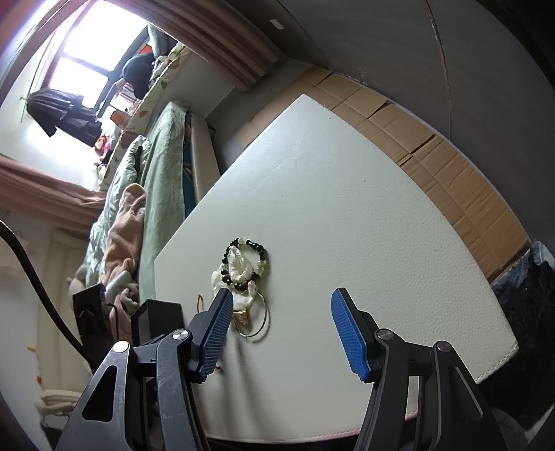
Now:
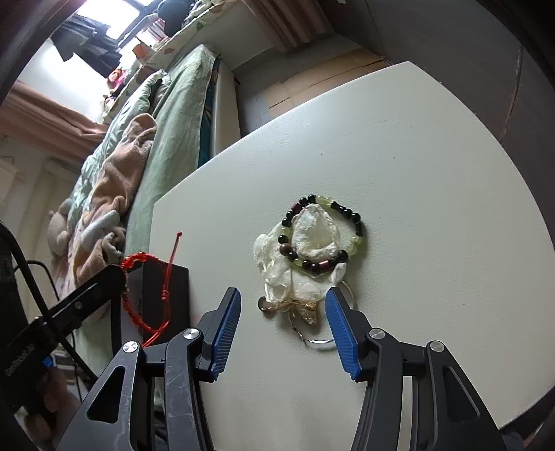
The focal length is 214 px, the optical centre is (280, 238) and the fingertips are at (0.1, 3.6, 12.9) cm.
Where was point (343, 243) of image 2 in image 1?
[254, 267]
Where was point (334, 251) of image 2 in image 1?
[248, 274]
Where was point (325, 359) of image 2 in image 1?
[258, 347]
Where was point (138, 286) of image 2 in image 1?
[146, 324]
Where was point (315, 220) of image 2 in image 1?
[234, 256]
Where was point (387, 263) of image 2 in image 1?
[282, 275]
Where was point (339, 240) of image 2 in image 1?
[251, 266]
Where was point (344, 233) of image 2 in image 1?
[254, 260]
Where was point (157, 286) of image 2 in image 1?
[160, 322]
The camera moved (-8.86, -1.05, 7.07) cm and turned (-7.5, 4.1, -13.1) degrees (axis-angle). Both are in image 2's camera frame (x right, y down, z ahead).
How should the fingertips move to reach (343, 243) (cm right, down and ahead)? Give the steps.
Match in image 1: (254, 267)
Lens distortion: small
With the camera's turn undone = (254, 267) rotated by (7.5, -4.1, 13.1) degrees = (236, 231)
Parallax in x = 236 - 343 = -107 px
Pixels from centre = 236 - 280 = -44 px
Depth = (focal length * move right - pixels from centre * move ahead) / parallax = (214 * (-8.86) - (-44) * 7.07) / (-107) = (-1896.04 - (-311.08)) / (-107) = -1584.96 / (-107) = 14.8 cm
Right of the camera = (x - centre x) * depth / focal length = (343 - 280) * 14.8 / 214 = 4.4 cm
Down from the camera = (y - centre y) * depth / focal length = (243 - 238) * 14.8 / 214 = 0.3 cm
Offset = (right, down, depth) - fingertips = (4.4, 0.3, 14.8) - (0.1, 3.6, 12.9) = (4.3, -3.3, 1.9) cm
Between the fingers? no
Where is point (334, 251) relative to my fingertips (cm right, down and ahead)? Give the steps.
Match in image 1: (248, 274)
Lens distortion: small
With the camera's turn undone = (248, 274) rotated by (7.5, -4.1, 13.1) degrees = (228, 236)
Parallax in x = 228 - 334 = -106 px
Pixels from centre = 228 - 280 = -52 px
Depth = (focal length * move right - pixels from centre * move ahead) / parallax = (214 * (-8.86) - (-52) * 7.07) / (-106) = (-1896.04 - (-367.64)) / (-106) = -1528.4 / (-106) = 14.4 cm
Right of the camera = (x - centre x) * depth / focal length = (334 - 280) * 14.4 / 214 = 3.6 cm
Down from the camera = (y - centre y) * depth / focal length = (251 - 238) * 14.4 / 214 = 0.9 cm
Offset = (right, down, depth) - fingertips = (3.6, 0.9, 14.4) - (0.1, 3.6, 12.9) = (3.5, -2.7, 1.5) cm
Between the fingers? no
